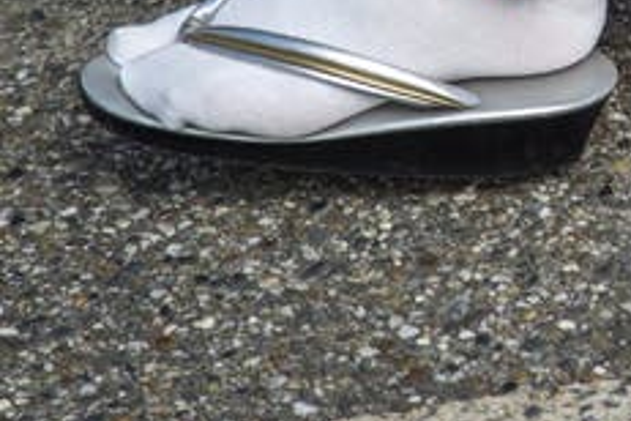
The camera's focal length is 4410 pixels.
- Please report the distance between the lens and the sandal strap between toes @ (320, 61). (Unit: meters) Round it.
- 1.93 meters
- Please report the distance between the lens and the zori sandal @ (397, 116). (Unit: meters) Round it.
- 1.94 meters
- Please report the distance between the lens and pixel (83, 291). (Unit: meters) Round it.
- 1.93 meters
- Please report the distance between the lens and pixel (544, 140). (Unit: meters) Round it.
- 1.94 meters
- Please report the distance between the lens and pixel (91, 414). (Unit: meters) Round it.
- 1.86 meters
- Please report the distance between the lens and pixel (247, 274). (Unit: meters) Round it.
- 1.93 meters
